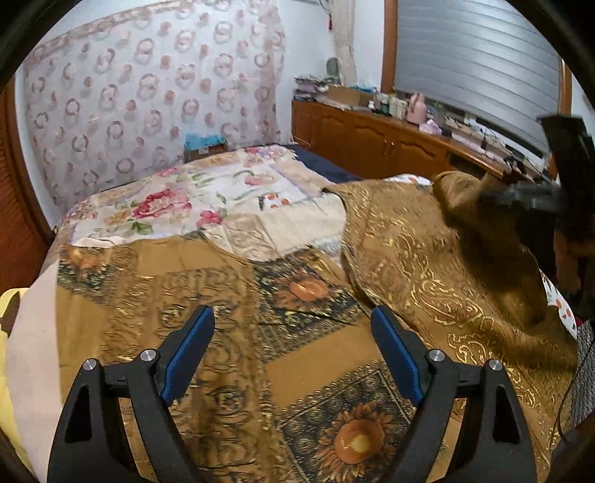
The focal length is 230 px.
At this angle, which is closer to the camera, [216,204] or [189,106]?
[216,204]

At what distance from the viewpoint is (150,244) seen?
8.61 inches

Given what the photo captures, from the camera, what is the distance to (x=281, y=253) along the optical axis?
22.8cm

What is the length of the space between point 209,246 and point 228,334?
0.347 feet

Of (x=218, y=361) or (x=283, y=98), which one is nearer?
(x=218, y=361)

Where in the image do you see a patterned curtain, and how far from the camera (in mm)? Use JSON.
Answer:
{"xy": [149, 93], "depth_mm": 1138}

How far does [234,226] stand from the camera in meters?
0.25

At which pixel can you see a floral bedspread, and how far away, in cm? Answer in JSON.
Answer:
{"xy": [193, 200], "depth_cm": 78.5}

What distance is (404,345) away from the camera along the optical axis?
75 mm

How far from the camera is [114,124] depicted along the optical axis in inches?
43.54

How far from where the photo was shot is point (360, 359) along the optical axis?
0.475ft

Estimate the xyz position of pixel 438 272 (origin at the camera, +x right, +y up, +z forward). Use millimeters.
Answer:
(153, -23, 206)

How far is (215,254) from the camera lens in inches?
8.67

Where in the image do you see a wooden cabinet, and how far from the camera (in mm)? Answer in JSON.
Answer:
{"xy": [372, 137], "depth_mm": 1325}

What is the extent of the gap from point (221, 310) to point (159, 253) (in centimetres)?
10.1

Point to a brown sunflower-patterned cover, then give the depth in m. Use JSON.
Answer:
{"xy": [260, 371], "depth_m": 0.136}

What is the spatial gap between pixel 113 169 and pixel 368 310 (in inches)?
76.29

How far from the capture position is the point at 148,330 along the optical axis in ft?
0.48

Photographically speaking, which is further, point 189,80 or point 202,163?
point 189,80

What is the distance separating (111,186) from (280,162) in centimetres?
139.6

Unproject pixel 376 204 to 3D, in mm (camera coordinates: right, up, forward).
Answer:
(114, 63, 294)
